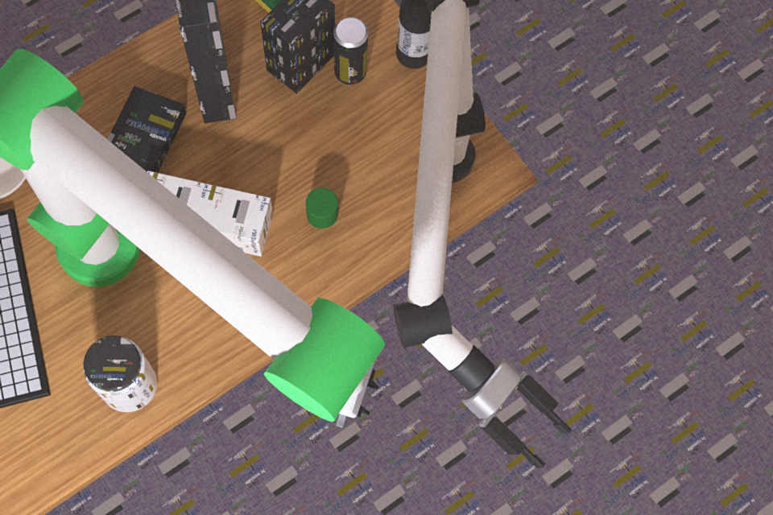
Which is closer to the camera if you compare the cylinder @ [322, 208] and the spot at [689, 282]?
the cylinder @ [322, 208]
the box @ [298, 40] vs the spot at [491, 442], which is further away
the spot at [491, 442]
Is the spot at [208, 195] set back farther from the camera than the spot at [537, 318]?
nope
camera to the spot at [72, 345] longer than camera to the spot at [226, 490]?
nope
I'm wondering how far the spot at [13, 232] is from the can @ [350, 51]. Answer in m. Roughly is fine.
0.6 metres
